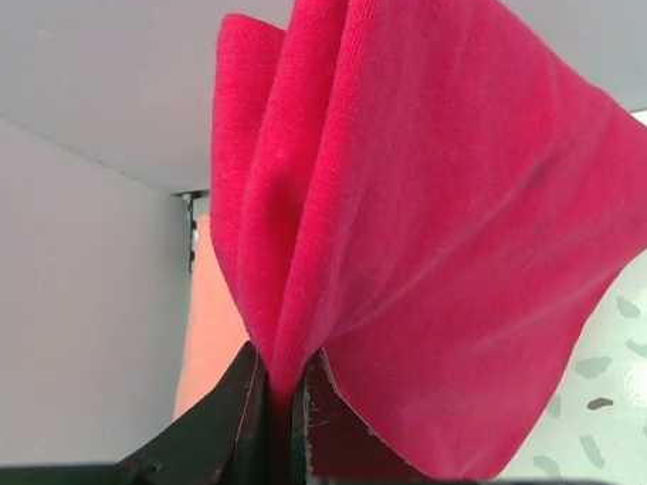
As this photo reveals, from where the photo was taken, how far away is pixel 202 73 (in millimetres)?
320

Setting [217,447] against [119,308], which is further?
[119,308]

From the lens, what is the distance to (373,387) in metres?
0.158

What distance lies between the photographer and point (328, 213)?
0.104 m

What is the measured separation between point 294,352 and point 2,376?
0.322 meters

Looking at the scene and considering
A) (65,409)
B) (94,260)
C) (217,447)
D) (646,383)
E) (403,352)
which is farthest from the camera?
(94,260)

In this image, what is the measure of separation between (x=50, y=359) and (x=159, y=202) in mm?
178

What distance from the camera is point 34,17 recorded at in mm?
271

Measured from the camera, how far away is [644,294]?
32.9 cm

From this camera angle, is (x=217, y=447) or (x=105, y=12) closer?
(x=217, y=447)

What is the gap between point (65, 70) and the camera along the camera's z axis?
31.8 cm

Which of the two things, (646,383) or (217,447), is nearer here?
(217,447)

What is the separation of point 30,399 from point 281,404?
336 millimetres

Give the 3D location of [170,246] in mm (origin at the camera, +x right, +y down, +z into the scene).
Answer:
(-142, 4, 514)

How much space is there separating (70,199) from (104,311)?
0.091 meters

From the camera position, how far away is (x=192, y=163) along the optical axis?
45.2cm

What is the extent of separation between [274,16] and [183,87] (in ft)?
0.281

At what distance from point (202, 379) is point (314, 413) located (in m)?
0.337

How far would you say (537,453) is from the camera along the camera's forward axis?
335 millimetres

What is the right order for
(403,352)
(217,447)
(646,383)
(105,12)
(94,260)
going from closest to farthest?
(217,447) → (403,352) → (105,12) → (646,383) → (94,260)

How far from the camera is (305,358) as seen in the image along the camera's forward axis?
0.112 metres

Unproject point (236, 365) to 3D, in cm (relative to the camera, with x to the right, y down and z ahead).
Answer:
(-1.9, 2.7, 12.1)

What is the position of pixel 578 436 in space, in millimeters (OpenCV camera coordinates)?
(153, 116, 327)
